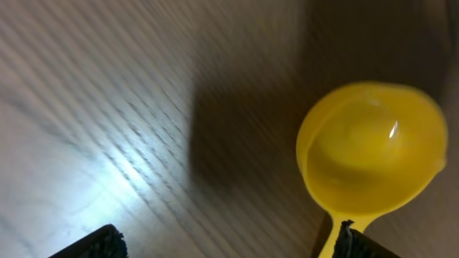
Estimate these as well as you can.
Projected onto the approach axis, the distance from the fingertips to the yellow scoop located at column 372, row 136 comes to 0.059 metres.
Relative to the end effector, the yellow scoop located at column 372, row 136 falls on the right.
